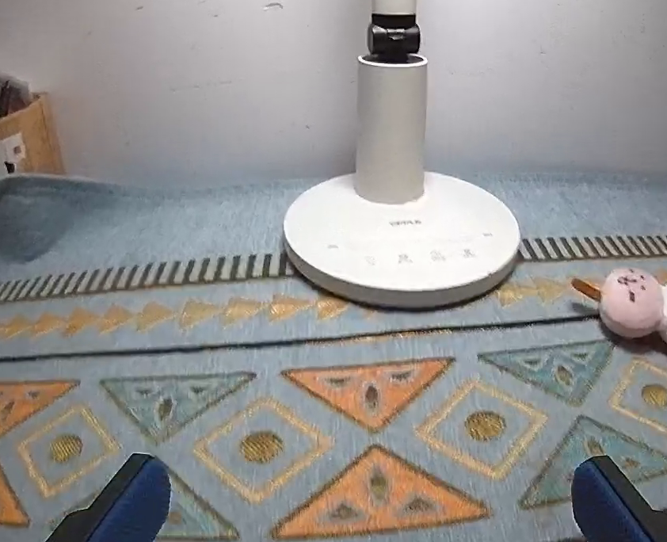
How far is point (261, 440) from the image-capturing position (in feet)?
0.670

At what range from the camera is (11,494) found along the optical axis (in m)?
0.176

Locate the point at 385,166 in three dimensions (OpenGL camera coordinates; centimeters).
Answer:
(3.5, 7.2, -32.7)

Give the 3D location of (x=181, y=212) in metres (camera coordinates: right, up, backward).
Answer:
(-0.123, 0.048, -0.380)

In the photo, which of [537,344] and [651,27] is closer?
[537,344]

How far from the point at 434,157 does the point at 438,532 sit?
0.311 m

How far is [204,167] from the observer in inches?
15.60

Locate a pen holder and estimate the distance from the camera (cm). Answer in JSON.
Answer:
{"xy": [0, 139], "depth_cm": 28.9}

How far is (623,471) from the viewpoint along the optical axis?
175 millimetres

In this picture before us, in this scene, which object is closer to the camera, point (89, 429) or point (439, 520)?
point (439, 520)

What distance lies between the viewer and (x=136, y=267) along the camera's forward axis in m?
0.320

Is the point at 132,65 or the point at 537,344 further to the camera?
the point at 132,65

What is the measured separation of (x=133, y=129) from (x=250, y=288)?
19.2 centimetres

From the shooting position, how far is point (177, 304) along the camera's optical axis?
0.284 metres

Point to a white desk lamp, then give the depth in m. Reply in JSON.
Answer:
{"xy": [402, 250], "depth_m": 0.293}

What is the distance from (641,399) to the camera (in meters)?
0.206

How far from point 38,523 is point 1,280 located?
0.743 ft

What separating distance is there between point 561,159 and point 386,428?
0.316m

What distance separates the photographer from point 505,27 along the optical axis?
33.8cm
